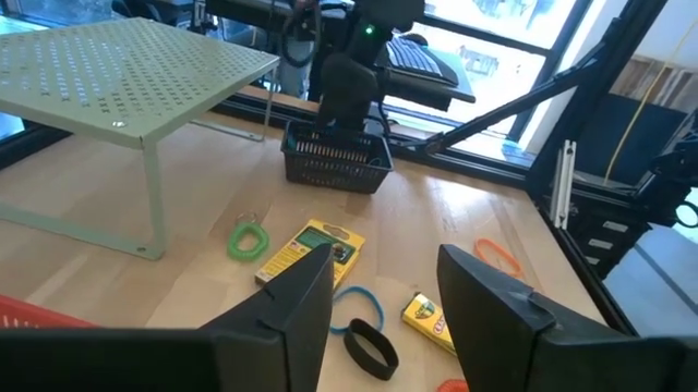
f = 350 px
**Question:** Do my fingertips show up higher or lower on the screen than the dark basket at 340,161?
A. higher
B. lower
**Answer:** B

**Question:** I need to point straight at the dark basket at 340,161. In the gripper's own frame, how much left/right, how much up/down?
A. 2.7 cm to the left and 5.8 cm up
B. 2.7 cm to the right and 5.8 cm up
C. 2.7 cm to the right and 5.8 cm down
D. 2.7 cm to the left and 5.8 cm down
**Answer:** D

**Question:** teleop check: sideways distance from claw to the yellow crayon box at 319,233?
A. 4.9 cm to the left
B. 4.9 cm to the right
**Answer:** A

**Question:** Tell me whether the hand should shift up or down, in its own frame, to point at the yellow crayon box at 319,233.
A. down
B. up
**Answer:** A

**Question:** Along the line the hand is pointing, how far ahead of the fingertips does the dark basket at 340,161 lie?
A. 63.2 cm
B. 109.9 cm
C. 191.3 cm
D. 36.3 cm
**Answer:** D

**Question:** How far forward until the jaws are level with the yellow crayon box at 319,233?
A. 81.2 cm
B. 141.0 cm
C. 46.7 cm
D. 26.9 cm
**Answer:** D

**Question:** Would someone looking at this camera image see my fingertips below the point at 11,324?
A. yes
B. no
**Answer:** B

